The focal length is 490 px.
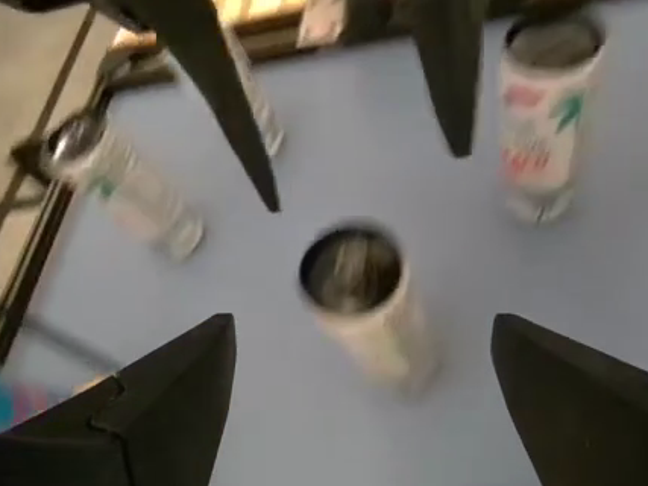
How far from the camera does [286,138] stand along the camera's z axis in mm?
546

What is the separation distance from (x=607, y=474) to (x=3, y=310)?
1.900 feet

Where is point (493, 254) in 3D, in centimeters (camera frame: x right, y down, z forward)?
(14.0, 1.0, 40.7)

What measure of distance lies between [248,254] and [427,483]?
0.839 feet

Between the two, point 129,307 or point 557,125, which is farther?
point 129,307

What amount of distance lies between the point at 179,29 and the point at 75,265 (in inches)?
18.71

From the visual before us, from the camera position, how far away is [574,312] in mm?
364

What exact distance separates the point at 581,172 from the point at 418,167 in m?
0.141

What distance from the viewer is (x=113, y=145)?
374mm

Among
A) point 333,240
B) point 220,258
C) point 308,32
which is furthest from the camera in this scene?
point 308,32

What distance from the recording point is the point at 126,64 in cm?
66.4

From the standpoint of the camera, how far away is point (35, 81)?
2.176 metres

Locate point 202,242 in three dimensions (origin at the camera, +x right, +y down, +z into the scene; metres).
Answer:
(-0.124, -0.001, 0.499)

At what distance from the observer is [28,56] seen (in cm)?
232.4

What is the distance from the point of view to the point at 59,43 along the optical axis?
7.672ft

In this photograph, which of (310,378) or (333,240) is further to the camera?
(310,378)

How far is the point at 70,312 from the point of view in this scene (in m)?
0.505

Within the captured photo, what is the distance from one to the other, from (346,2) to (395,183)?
0.234 metres

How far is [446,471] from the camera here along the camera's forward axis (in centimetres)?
33.0

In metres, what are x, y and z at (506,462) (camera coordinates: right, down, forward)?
(0.121, 0.146, 0.323)

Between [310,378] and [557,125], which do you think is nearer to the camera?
[557,125]

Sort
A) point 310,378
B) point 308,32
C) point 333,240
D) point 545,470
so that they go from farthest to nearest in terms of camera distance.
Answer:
point 308,32
point 310,378
point 333,240
point 545,470

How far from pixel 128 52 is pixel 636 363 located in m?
0.685
